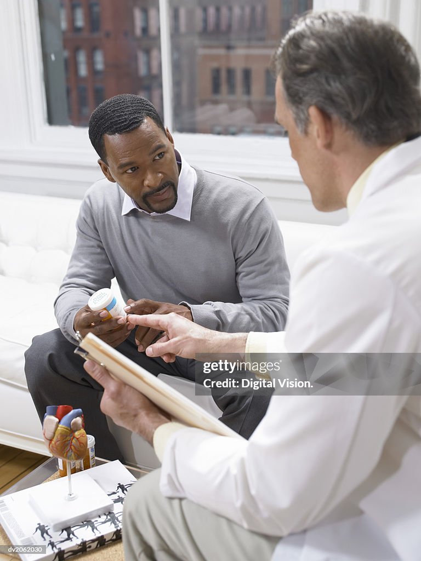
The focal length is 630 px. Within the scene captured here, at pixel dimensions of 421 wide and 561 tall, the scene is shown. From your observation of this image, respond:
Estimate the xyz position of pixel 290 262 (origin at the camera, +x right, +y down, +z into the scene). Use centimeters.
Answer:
(26, -6, 205)

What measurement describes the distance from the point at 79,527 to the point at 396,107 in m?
1.02

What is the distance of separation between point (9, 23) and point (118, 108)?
5.28ft

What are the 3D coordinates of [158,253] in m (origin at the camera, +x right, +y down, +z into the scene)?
(-0.15, -0.08, 1.81)

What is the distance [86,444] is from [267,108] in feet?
5.86

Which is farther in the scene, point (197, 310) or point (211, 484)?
point (197, 310)

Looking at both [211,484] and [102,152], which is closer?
[211,484]

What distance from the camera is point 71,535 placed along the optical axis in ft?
4.26

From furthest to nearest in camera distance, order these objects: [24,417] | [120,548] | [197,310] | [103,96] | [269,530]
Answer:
[103,96] → [24,417] → [197,310] → [120,548] → [269,530]

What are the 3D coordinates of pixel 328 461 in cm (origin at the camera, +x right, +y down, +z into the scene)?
(15, 23, 82)

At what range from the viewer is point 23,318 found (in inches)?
82.8

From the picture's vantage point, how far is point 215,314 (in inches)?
63.9

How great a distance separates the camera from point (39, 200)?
2.65 meters

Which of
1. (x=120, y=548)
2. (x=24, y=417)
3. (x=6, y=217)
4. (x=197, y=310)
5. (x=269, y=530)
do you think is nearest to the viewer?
(x=269, y=530)

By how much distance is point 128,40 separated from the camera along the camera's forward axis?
2939 mm

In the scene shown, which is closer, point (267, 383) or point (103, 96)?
point (267, 383)

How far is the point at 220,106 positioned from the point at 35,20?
97cm

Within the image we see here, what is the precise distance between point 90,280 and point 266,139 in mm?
1091

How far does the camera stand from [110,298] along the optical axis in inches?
58.9

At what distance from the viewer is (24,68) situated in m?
2.98

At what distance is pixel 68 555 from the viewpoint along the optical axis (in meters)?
1.27

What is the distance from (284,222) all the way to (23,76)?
158 centimetres

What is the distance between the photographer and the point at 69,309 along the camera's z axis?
5.74 ft
